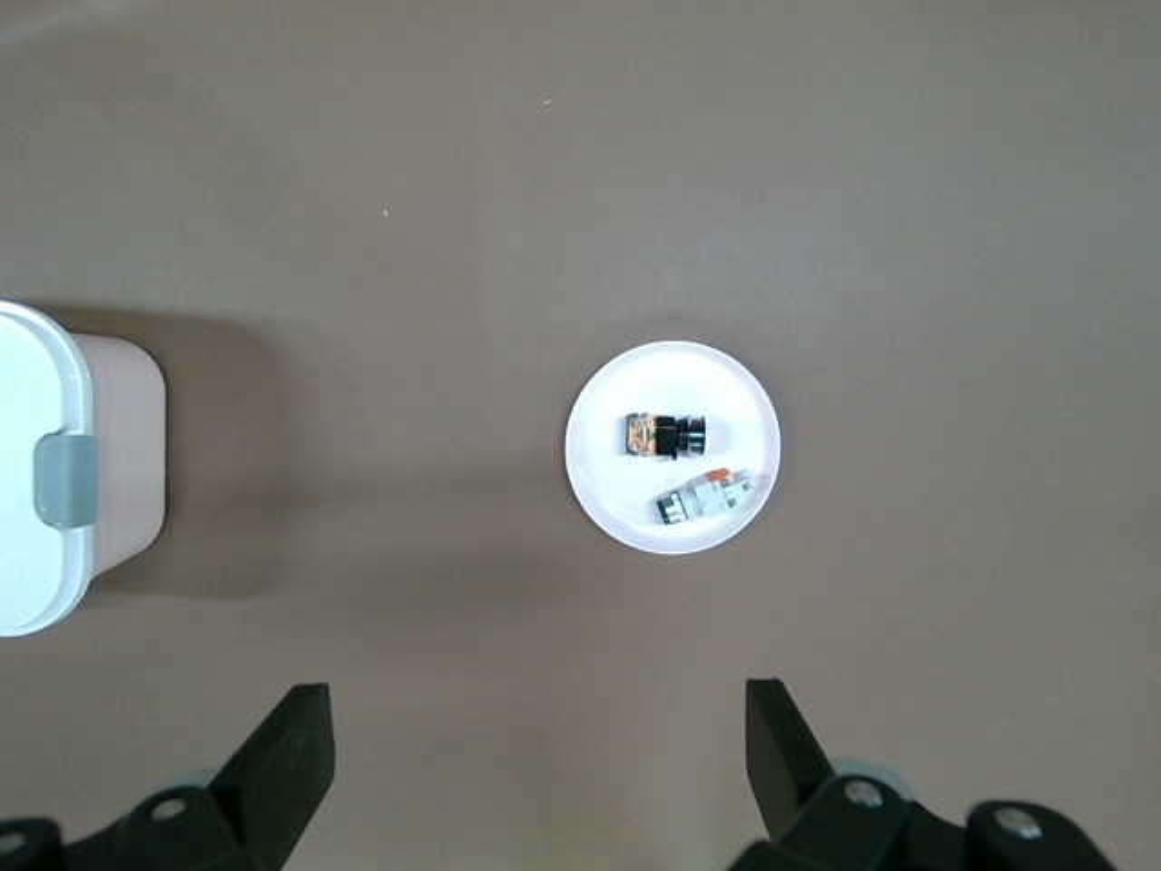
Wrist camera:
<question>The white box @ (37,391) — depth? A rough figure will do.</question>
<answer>Estimated at 0.47m.</answer>
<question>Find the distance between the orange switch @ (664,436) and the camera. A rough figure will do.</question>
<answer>Estimated at 0.60m.</answer>
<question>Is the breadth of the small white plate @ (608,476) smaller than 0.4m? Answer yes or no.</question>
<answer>Yes</answer>
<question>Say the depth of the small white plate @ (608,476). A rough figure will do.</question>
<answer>It's roughly 0.62m from the lens.</answer>
